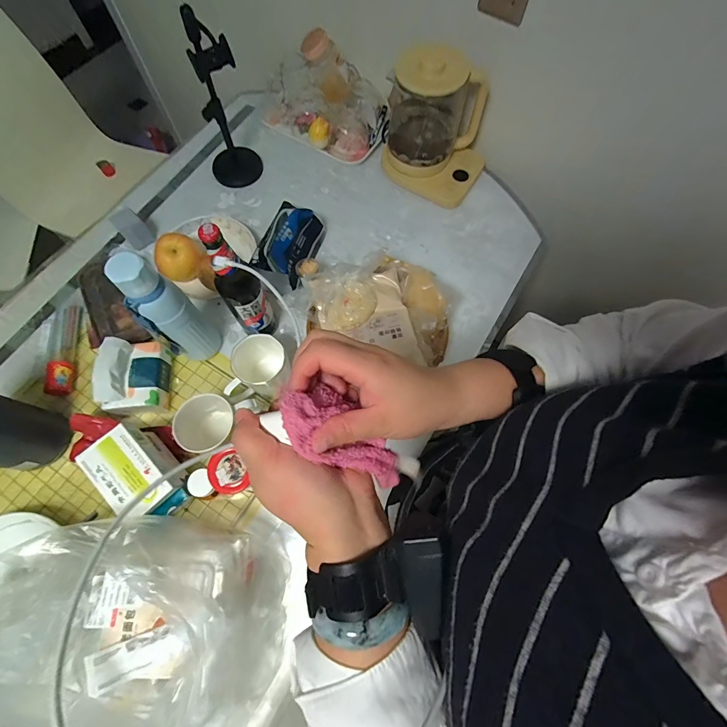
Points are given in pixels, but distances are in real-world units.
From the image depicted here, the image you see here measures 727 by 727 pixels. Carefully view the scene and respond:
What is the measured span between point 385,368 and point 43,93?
1.465 metres

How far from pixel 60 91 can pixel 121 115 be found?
795 millimetres

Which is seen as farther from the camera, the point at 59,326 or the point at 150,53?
the point at 150,53

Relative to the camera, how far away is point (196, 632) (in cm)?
38.4

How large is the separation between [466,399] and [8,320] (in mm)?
854

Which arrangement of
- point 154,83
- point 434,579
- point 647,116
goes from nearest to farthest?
point 434,579, point 647,116, point 154,83

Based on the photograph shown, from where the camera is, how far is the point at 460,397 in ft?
0.905

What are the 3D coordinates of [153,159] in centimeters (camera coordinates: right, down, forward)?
(-73.8, -71.7, 126.3)

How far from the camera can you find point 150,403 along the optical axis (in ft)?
1.972

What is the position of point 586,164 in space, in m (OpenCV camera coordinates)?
(0.539, -0.481, 0.870)

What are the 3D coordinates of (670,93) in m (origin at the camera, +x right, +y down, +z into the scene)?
(0.529, -0.465, 0.621)

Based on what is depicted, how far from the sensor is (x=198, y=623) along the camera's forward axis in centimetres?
38.8

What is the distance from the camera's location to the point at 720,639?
134mm

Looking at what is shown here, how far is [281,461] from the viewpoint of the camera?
0.788 ft

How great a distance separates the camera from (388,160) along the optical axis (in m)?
0.802

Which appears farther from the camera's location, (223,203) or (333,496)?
(223,203)

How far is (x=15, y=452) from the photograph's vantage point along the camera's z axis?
546mm

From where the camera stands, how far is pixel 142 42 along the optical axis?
1143 millimetres

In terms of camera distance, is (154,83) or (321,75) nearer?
(321,75)

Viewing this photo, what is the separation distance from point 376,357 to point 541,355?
0.149 meters

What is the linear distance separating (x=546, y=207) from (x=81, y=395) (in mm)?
1222

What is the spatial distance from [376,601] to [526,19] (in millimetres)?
808

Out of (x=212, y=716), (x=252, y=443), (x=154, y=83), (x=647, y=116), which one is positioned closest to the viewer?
(x=252, y=443)
